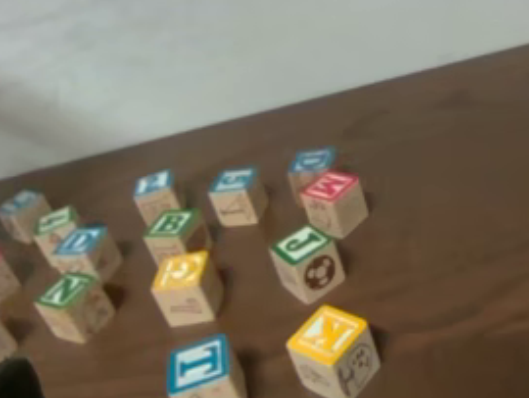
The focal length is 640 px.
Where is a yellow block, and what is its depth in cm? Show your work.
Position in the image: (326, 338)
Edge pixels: (307, 355), (349, 314)
Span in pixels = √((349 − 307)² + (355 − 314)²) = 59 px
True span ≈ 2.8 cm
Depth = focal length × true span ÷ span in pixels = 640 × 2.8 ÷ 59 = 30.4 cm
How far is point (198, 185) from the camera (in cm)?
53.0
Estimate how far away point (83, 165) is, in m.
0.62
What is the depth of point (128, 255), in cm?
46.3
